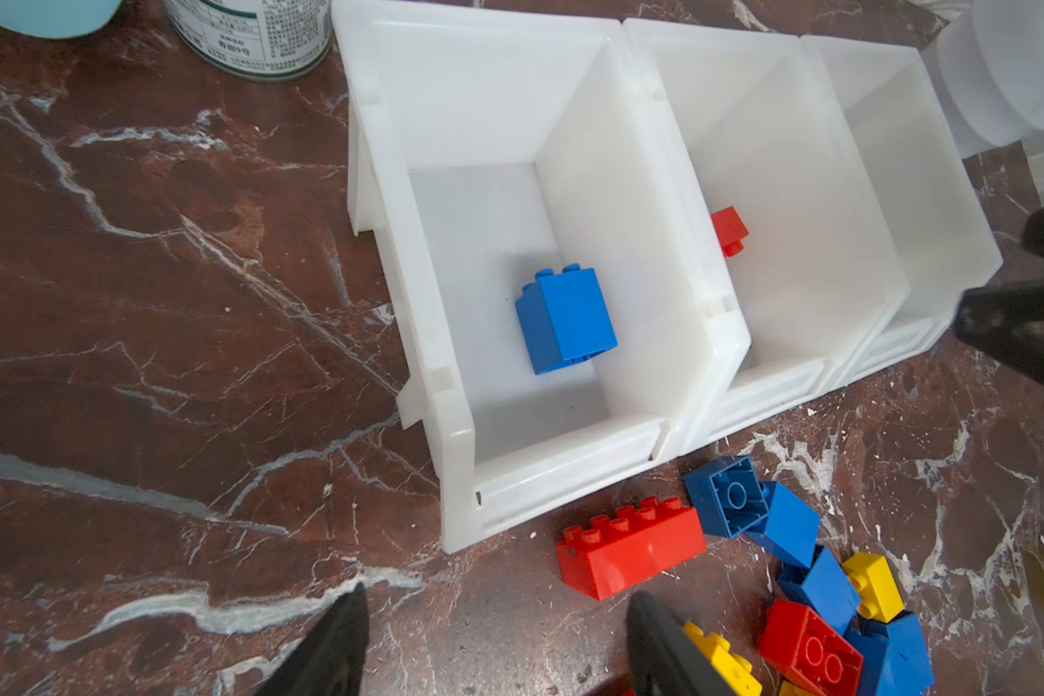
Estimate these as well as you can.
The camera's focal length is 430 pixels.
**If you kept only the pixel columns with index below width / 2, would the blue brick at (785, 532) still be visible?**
no

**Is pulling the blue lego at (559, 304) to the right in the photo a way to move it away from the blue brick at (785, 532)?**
no

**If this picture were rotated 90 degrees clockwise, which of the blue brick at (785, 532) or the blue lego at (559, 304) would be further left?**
the blue brick

